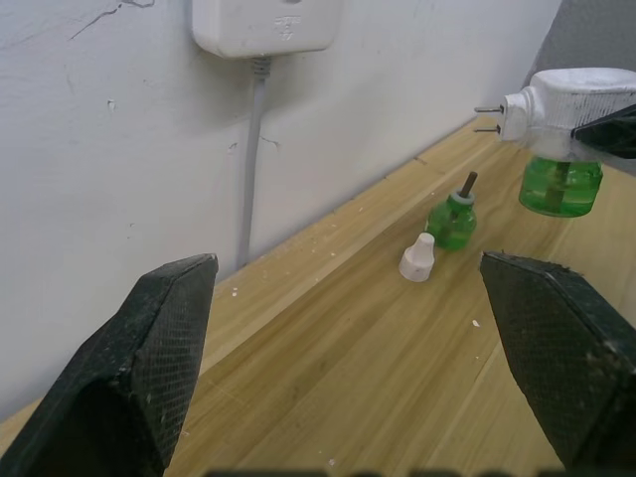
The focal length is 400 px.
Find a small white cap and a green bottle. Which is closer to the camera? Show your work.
Small white cap: pixel (415, 265), depth ≈ 33.4 cm
Green bottle: pixel (559, 189), depth ≈ 24.4 cm
Comparison: 24.4 < 33.4
Closer to the camera: green bottle
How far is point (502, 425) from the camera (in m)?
0.25
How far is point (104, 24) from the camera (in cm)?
16.6
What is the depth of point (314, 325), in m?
0.29
